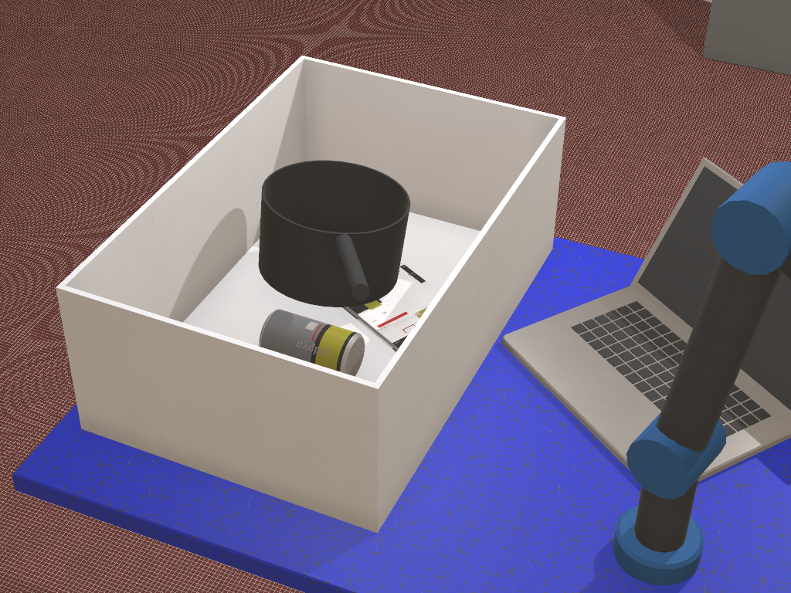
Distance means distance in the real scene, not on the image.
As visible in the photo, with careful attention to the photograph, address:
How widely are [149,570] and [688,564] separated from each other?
46.81 inches

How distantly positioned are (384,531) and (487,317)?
332 millimetres

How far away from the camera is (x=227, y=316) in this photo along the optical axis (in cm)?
184.8

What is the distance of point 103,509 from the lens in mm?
1586

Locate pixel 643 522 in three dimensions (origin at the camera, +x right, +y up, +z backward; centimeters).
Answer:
(26.8, -24.4, -148.1)

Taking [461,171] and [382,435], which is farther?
[461,171]

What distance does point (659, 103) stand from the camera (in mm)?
3666

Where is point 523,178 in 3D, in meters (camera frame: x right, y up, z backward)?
(0.161, 0.148, -1.729)

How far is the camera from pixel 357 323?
1840mm

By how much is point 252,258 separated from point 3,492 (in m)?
0.883

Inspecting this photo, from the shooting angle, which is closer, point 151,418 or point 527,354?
point 151,418

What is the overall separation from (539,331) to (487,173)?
10.36 inches

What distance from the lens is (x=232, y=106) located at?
363.0 centimetres

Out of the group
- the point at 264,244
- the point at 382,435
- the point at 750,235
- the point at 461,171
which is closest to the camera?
the point at 750,235

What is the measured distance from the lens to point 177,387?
155.4 cm

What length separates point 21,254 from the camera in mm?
3106

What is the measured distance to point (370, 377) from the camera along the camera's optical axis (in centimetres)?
175.6
